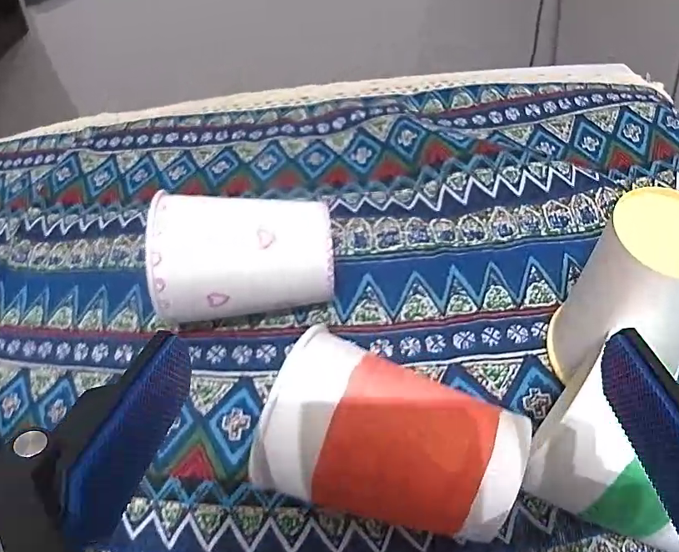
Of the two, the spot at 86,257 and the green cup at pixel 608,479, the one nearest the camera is the green cup at pixel 608,479.
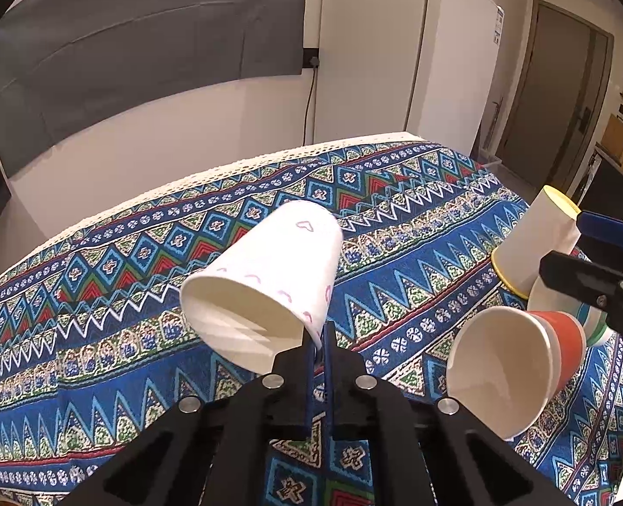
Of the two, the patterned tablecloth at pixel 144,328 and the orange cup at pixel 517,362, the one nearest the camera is the orange cup.
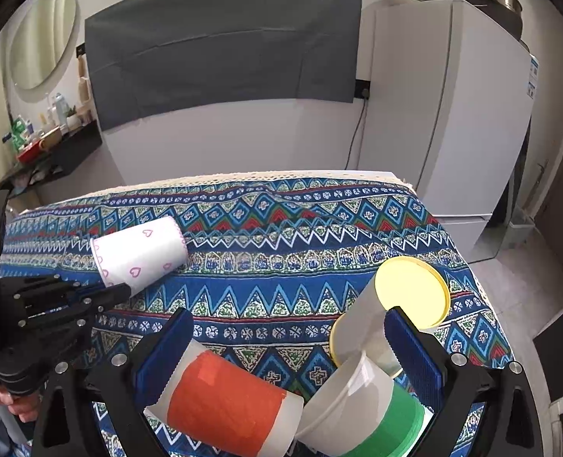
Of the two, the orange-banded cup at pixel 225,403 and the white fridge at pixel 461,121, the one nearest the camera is the orange-banded cup.
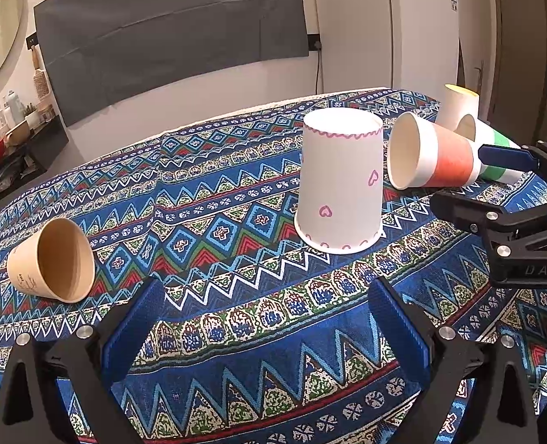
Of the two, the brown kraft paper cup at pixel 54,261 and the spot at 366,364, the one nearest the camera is the spot at 366,364.
